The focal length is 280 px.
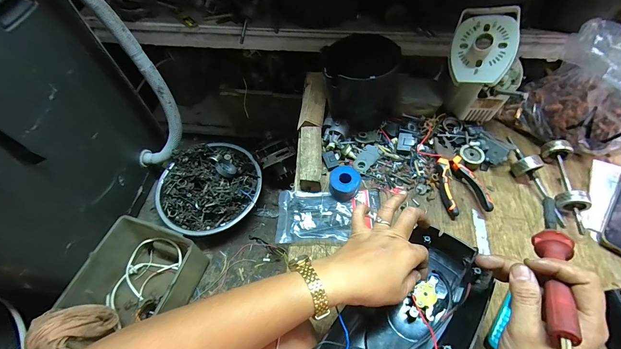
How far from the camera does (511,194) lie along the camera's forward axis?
49.7 centimetres

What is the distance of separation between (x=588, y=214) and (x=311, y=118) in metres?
0.496

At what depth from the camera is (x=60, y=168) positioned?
63.7cm

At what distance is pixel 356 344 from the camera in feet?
1.038

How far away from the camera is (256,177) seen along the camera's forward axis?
32.21 inches

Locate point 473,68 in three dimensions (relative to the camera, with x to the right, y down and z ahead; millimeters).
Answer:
(283, -185, 489)

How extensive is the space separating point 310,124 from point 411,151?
19.7 cm

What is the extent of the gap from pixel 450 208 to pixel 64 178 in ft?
2.767

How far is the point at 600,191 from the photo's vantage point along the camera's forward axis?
485 millimetres

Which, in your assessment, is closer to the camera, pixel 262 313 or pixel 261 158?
pixel 262 313

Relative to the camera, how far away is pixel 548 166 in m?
0.528

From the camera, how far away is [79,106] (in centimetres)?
61.3

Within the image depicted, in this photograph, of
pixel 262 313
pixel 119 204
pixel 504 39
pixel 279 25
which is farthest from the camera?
pixel 119 204

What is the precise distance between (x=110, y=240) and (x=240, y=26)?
58.7 cm

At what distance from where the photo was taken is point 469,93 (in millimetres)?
520

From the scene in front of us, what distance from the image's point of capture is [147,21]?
66.0cm

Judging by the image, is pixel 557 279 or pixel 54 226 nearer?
pixel 557 279

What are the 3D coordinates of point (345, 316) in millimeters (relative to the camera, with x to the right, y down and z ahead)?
(38, 156, 307)

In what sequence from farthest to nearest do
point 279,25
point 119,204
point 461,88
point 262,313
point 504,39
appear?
point 119,204, point 279,25, point 461,88, point 504,39, point 262,313

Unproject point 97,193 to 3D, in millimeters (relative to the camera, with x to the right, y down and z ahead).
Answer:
(-594, 52, 772)

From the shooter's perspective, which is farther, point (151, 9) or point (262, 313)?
point (151, 9)

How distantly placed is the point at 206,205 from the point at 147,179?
262 mm

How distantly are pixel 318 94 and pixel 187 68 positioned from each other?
52.1 cm
